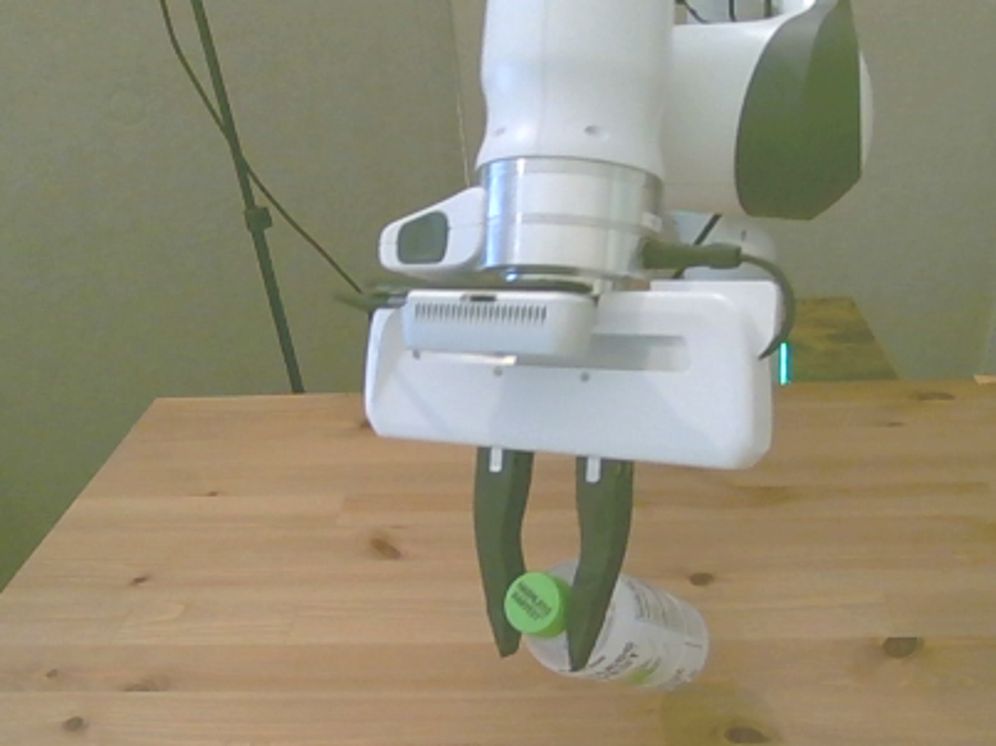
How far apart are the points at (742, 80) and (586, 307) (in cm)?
14.1
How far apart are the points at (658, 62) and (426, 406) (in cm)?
18.7
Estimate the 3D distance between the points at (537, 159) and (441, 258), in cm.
6.3
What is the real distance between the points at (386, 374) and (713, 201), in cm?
18.8
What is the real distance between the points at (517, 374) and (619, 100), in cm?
12.6
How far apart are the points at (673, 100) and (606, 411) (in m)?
0.164
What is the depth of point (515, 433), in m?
0.444
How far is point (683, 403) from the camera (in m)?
0.408
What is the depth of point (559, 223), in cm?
40.5
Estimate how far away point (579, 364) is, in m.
0.428
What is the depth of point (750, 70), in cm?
46.0
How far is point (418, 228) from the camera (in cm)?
44.4
